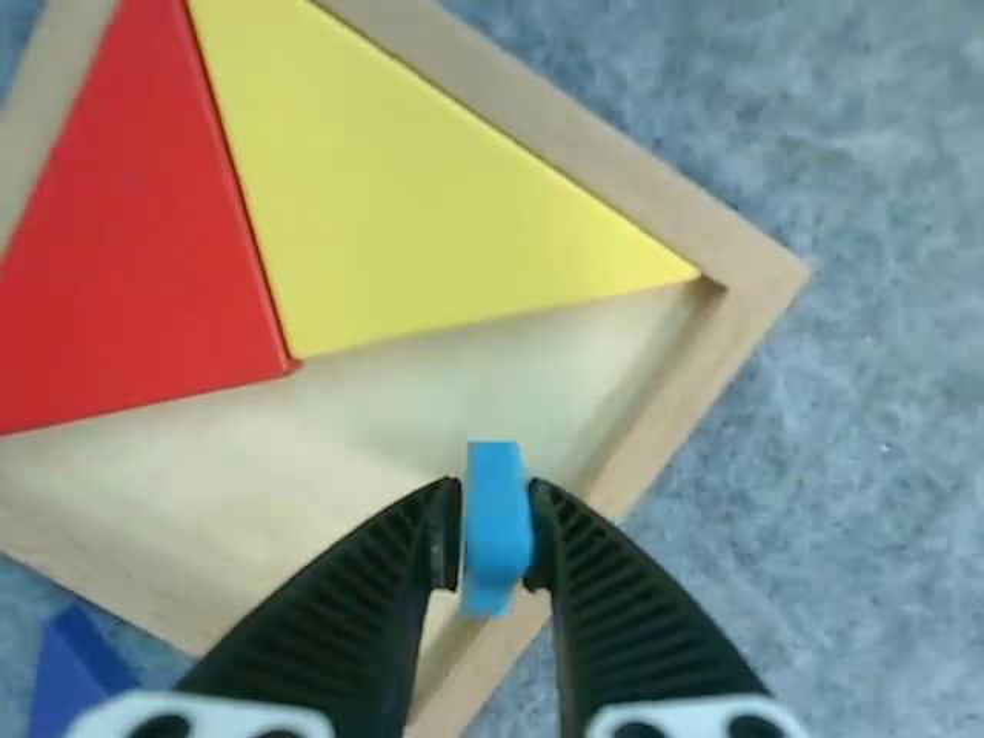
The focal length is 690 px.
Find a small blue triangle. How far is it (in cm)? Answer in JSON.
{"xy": [80, 672], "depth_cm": 13.3}
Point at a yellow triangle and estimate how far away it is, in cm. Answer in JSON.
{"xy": [405, 219], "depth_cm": 10.9}
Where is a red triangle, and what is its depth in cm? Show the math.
Pixel: (134, 295)
Endpoints: (81, 89), (147, 404)
Span in the image = sqrt((147 - 81)**2 + (404 - 89)**2) = 322 px
Actual span ~ 5.0 cm
Depth = focal length * actual span / span in the image = 690 * 5.0 / 322 = 10.7 cm
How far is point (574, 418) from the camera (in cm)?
12.5
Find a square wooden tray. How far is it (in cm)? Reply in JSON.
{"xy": [172, 511], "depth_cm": 13.1}
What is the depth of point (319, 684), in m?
0.08
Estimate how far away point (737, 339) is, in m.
0.11
